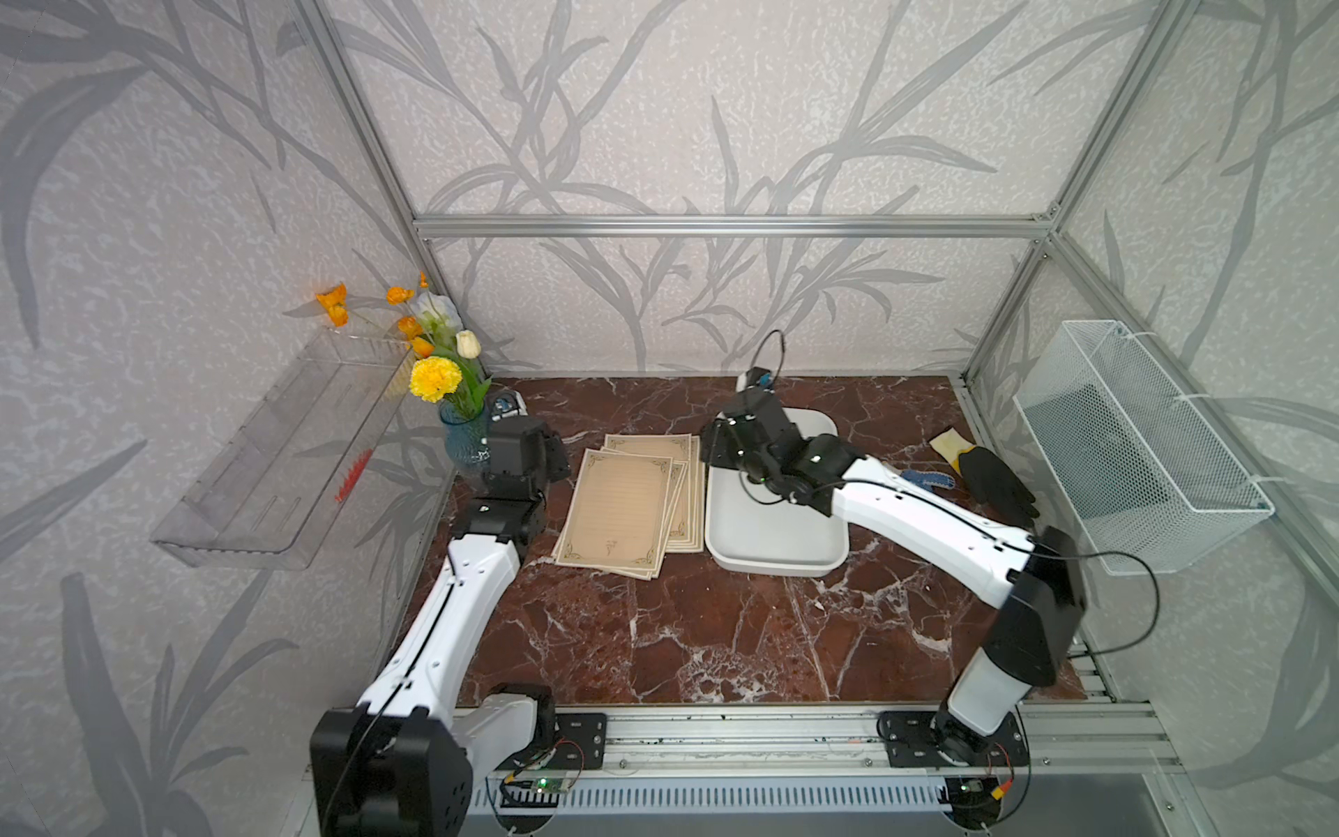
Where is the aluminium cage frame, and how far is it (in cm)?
(1047, 229), 95.7 cm
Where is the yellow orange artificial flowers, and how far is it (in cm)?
(443, 370), 78.9 cm
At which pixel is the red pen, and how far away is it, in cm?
(353, 476), 67.1 cm
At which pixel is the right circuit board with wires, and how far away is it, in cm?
(974, 801), 73.3 cm
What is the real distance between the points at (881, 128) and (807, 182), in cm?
14.1
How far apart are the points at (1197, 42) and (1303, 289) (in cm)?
39.0
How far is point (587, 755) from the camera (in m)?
0.73
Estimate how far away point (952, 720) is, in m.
0.65
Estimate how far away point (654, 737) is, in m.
0.77
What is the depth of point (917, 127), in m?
0.86
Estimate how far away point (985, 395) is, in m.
1.23
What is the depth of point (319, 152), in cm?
75.5
